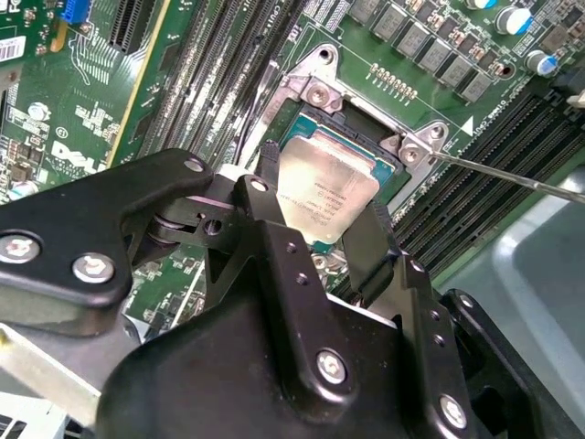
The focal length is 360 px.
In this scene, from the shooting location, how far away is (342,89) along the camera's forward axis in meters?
0.141

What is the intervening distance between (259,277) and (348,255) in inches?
3.00

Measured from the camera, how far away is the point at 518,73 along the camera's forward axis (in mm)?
137

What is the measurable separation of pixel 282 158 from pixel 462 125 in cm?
7.6

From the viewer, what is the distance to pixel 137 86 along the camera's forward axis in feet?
0.376

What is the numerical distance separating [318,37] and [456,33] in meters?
0.050

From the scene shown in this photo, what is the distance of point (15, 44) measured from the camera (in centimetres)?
11.0

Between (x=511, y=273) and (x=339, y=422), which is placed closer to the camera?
(x=339, y=422)

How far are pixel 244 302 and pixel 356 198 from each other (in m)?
0.089

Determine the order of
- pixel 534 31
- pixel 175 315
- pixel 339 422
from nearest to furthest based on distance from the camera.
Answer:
pixel 339 422 < pixel 534 31 < pixel 175 315

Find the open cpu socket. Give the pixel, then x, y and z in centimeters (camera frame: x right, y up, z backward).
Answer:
(315,91), at (1.0, 4.8, -13.9)

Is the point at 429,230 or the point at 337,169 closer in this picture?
the point at 337,169

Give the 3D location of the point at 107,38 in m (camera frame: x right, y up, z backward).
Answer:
(-0.071, 0.069, -0.138)

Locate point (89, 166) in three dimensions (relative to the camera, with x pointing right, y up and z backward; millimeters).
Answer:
(-95, 24, -169)

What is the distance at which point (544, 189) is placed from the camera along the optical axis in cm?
10.2

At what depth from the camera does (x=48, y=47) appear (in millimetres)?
128

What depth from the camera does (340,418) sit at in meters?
0.061

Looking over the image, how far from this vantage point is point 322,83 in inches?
5.45
